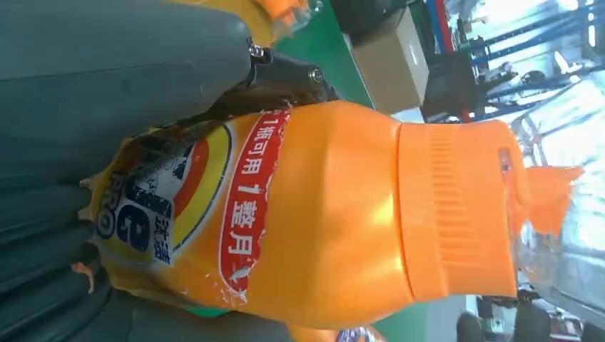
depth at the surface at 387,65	807mm
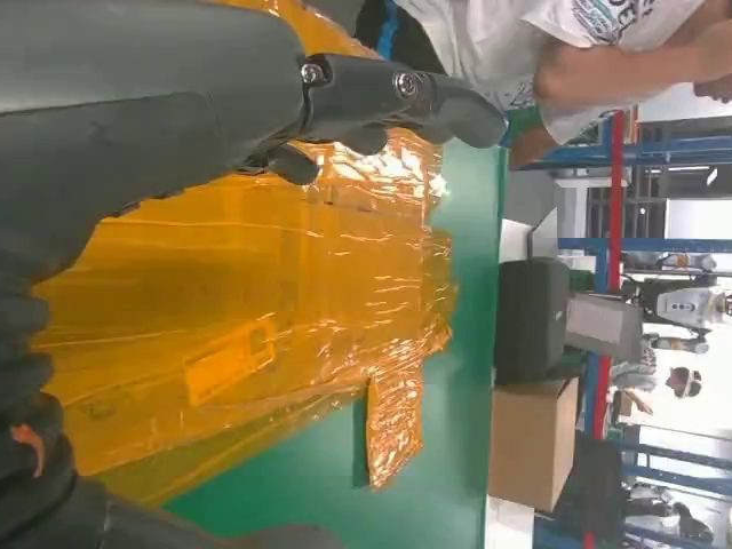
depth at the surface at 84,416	258mm
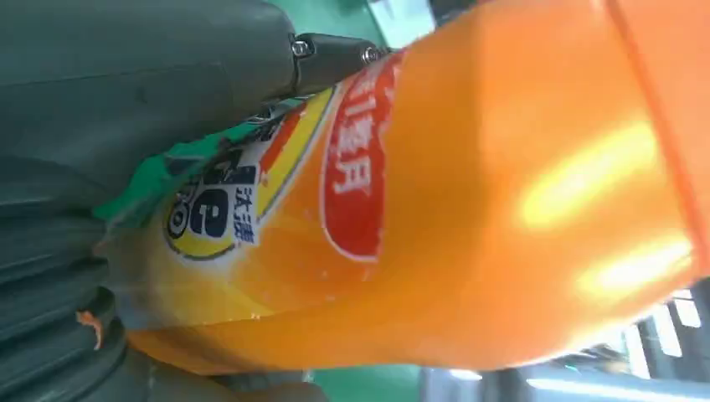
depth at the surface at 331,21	645mm
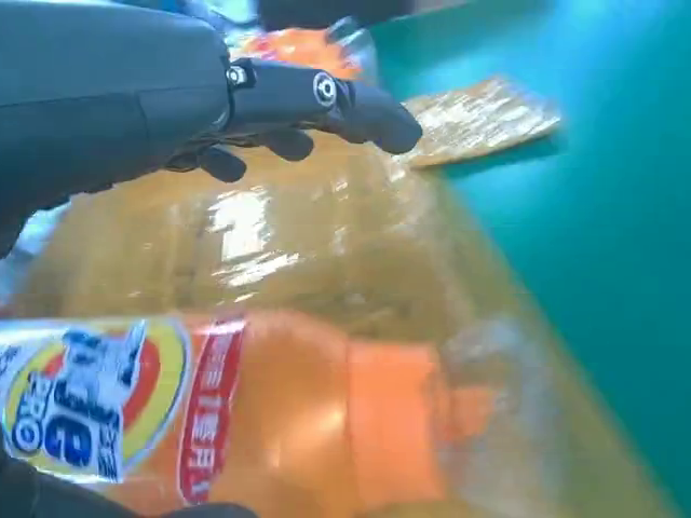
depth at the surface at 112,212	402mm
